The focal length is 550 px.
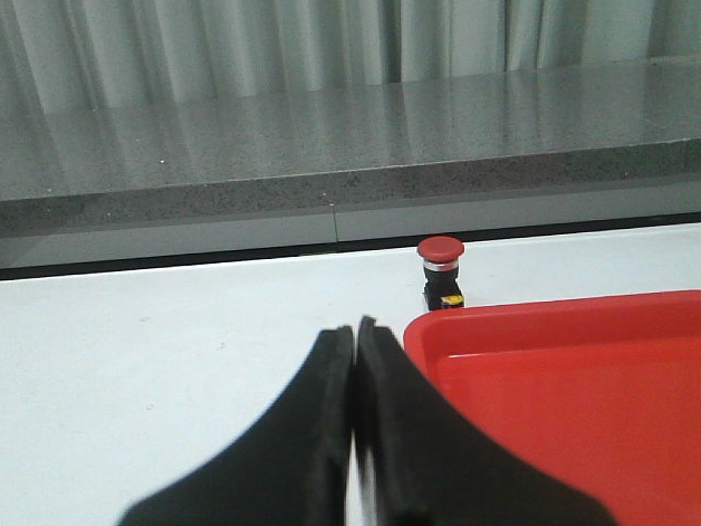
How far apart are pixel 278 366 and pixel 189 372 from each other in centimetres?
7.3

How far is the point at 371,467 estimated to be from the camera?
0.295 feet

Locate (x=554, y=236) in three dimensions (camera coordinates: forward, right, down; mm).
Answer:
(617, 228, -30)

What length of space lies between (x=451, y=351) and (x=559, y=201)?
0.264m

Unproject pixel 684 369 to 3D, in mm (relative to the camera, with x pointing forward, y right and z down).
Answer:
(400, 239, 76)

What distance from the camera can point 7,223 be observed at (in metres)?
0.614

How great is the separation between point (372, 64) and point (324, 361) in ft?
3.432

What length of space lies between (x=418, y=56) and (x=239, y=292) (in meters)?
0.704

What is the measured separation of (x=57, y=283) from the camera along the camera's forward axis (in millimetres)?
616

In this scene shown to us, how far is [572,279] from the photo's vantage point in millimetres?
530

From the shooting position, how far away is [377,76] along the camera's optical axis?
3.507ft

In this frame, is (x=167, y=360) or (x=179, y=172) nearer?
(x=167, y=360)

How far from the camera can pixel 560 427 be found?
1.182 ft

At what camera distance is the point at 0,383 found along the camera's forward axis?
46.3 centimetres

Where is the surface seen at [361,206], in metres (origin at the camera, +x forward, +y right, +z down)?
(0.608, 0.012, -0.063)

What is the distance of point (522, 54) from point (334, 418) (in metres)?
1.133

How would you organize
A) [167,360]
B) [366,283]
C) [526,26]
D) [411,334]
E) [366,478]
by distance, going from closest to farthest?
1. [366,478]
2. [411,334]
3. [167,360]
4. [366,283]
5. [526,26]

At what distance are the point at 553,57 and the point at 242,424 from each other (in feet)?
3.254

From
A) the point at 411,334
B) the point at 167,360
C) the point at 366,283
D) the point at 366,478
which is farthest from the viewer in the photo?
the point at 366,283

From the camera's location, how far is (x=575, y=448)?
34.4cm

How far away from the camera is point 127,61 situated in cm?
105.9

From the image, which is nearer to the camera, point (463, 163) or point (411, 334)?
point (411, 334)

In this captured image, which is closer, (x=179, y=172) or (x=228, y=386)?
(x=228, y=386)
